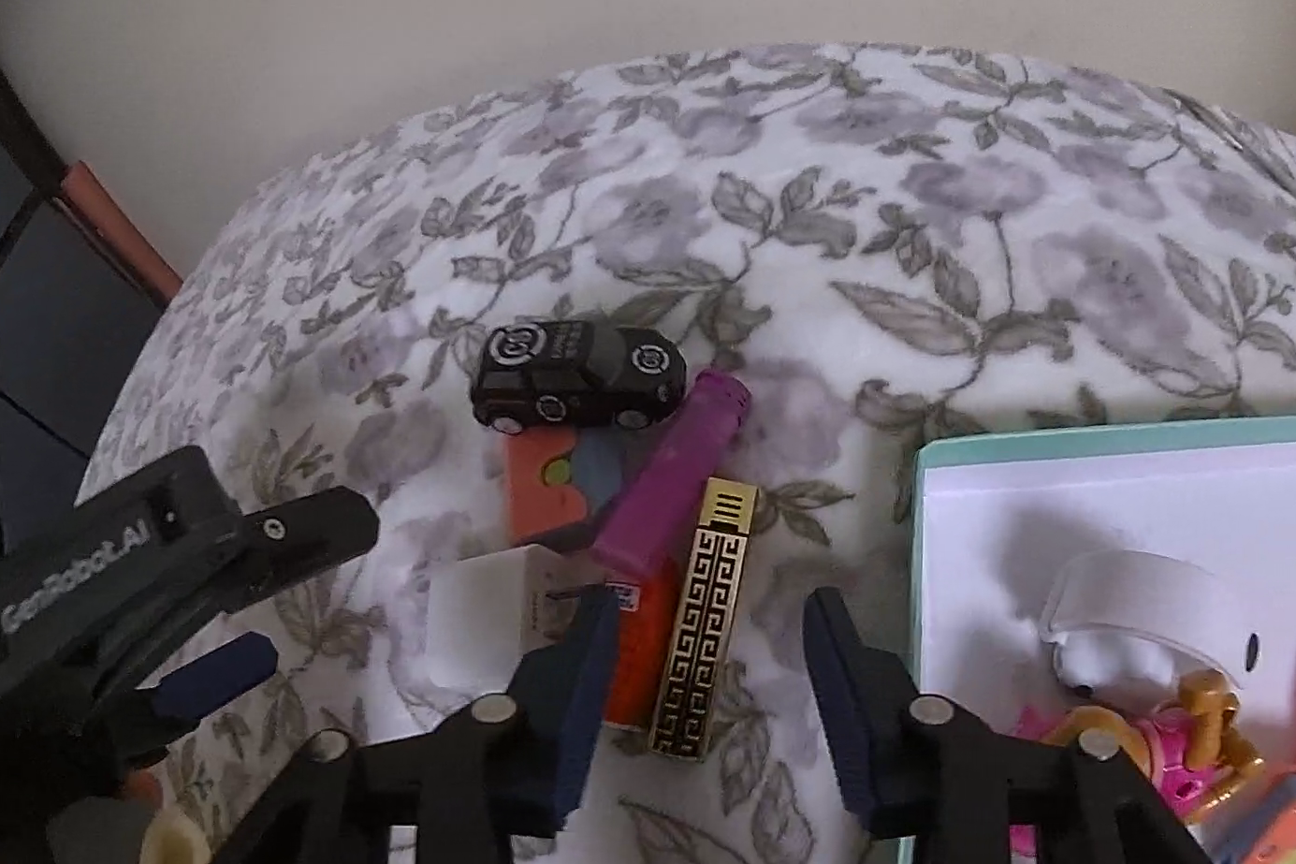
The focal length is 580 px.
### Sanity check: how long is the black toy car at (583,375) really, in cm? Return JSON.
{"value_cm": 7.0}

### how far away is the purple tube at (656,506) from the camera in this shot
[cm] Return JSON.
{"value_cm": 15.9}

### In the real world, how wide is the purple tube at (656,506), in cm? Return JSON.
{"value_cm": 1.8}

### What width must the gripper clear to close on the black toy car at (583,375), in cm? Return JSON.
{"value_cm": 3.4}

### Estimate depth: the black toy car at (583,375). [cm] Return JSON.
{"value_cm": 17.4}

